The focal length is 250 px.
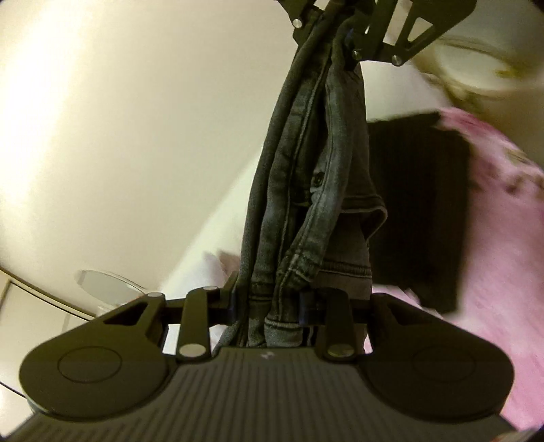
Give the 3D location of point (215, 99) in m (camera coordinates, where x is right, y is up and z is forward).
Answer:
(-0.171, 0.400, 0.737)

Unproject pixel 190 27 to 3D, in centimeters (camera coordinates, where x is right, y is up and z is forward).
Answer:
(-23.0, 57.9, 55.4)

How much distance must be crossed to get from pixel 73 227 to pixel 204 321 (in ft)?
4.53

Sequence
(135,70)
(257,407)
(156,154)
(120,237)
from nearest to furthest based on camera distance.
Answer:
(257,407)
(135,70)
(156,154)
(120,237)

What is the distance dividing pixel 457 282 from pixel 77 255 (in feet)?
5.58

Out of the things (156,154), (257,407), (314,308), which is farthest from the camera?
(156,154)

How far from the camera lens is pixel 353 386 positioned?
0.156 feet

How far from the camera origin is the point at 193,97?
72.0 cm

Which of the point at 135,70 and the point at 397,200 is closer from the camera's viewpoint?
the point at 397,200

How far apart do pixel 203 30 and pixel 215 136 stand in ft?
1.23

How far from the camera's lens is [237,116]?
784mm

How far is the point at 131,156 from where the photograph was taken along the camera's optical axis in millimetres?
833

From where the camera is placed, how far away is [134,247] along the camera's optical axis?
1.17m

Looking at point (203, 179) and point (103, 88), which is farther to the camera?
point (203, 179)

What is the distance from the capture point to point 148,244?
116.8 centimetres

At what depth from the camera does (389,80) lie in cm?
50.5

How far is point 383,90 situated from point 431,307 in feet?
1.67

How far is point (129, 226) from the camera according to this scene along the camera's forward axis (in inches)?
42.26

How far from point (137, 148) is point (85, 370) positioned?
94.4cm

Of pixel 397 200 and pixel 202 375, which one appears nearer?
pixel 202 375

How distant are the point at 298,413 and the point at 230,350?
2.8cm

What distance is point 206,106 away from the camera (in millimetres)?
750

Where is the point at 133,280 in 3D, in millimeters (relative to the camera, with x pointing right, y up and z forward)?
(-828, -358, 1360)
